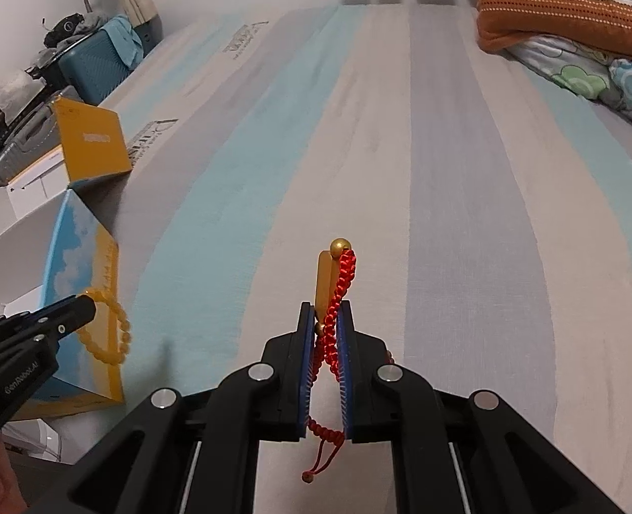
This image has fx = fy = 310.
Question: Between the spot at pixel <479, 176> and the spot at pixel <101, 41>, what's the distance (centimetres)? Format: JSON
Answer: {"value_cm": 130.8}

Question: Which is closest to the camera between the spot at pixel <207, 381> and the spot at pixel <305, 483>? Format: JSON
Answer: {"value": "spot at pixel <305, 483>"}

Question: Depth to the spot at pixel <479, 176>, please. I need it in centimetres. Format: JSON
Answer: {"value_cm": 35.0}

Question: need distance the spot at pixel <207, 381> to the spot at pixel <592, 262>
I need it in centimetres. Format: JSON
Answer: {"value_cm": 42.9}

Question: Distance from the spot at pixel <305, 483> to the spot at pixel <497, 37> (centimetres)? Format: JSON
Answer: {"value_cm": 91.0}

